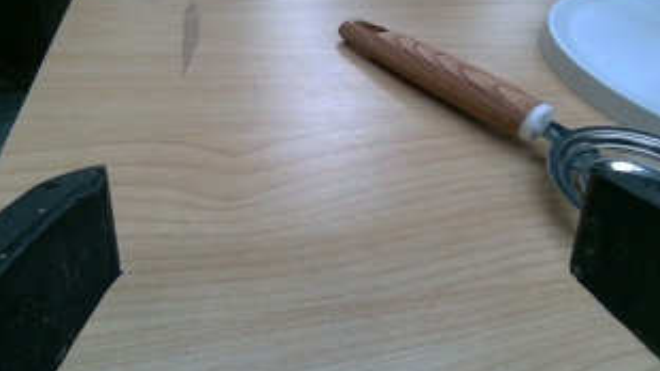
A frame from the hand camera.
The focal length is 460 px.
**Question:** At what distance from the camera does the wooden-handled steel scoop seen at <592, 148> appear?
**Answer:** Its depth is about 182 mm.

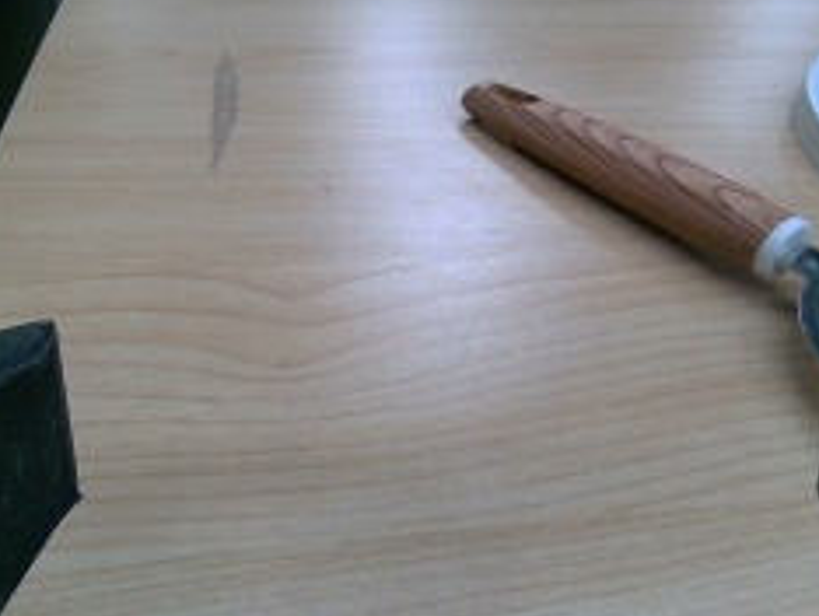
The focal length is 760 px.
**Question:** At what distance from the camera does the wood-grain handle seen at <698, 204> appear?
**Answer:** Its depth is about 205 mm.

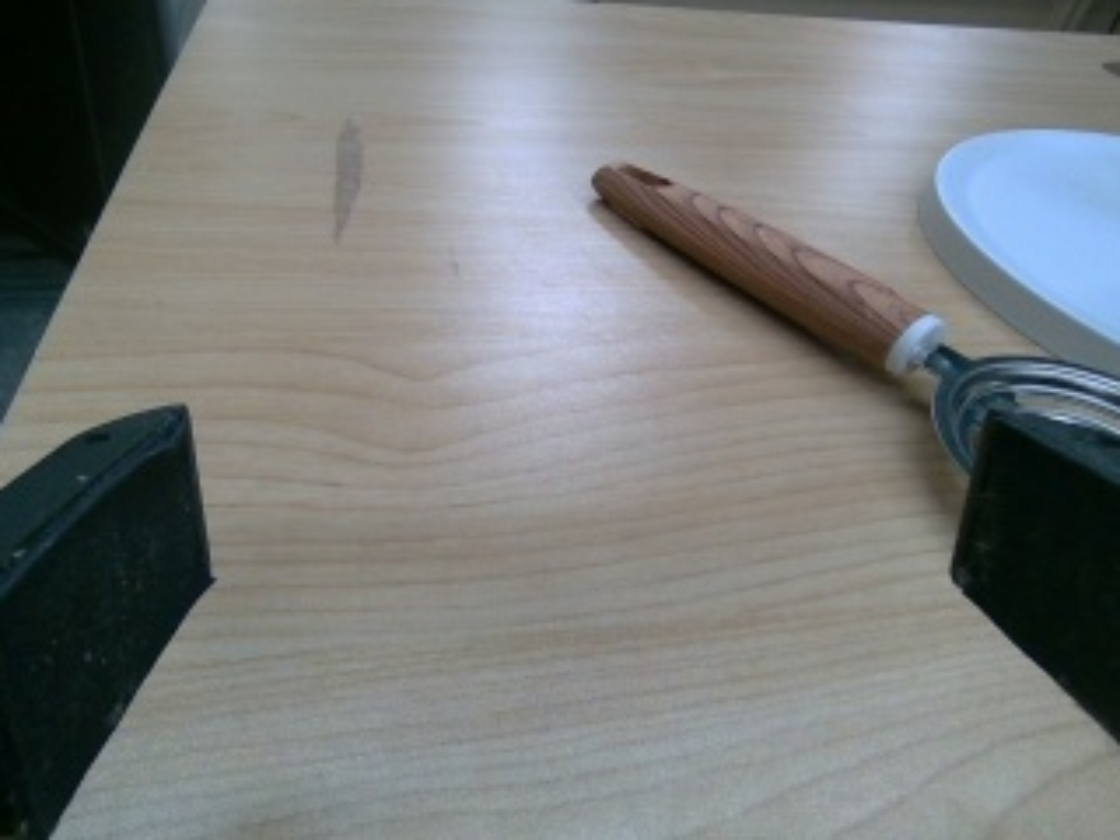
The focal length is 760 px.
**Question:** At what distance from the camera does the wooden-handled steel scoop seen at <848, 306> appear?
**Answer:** Its depth is about 199 mm.

